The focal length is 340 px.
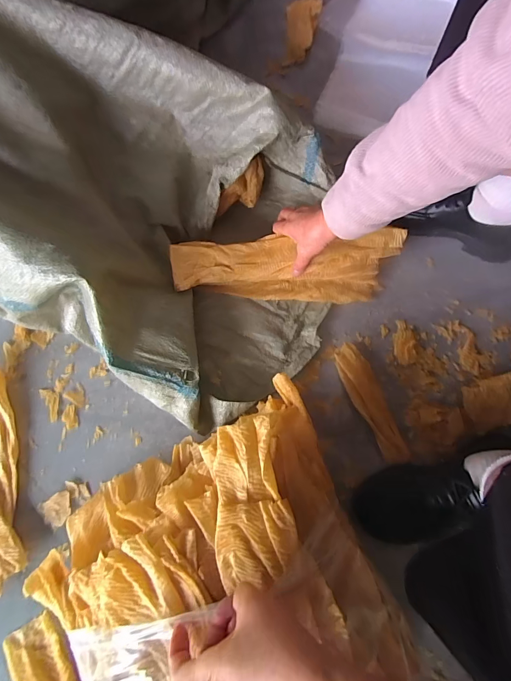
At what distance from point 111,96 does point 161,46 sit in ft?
0.36

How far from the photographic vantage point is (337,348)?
0.55 m

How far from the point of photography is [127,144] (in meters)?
0.53

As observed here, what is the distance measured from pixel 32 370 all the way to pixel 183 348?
271mm

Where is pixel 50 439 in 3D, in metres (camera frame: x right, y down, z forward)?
(-0.316, 0.152, 0.538)

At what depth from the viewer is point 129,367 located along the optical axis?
470 millimetres

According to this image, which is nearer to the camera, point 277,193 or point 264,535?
point 264,535

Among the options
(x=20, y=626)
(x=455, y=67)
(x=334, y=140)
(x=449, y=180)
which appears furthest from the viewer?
(x=334, y=140)

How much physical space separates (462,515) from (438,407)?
152 millimetres

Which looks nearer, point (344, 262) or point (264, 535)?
point (264, 535)

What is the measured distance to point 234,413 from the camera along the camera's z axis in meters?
0.51

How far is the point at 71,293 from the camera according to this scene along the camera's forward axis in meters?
0.49

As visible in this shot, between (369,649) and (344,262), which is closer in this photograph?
(369,649)

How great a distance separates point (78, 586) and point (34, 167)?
1.654 feet

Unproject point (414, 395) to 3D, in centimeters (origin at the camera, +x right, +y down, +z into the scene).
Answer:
(24.6, 8.4, 53.5)

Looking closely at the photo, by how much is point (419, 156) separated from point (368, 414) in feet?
1.16

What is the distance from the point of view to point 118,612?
335 mm

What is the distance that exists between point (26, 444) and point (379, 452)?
0.54m

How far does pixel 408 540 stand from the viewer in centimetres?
47.5

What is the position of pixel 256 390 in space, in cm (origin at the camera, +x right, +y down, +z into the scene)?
(0.1, 7.8, 54.9)

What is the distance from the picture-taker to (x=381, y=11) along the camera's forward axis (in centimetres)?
66.7

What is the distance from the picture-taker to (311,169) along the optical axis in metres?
0.56

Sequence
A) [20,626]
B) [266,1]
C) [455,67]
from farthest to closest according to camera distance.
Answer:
[266,1], [20,626], [455,67]
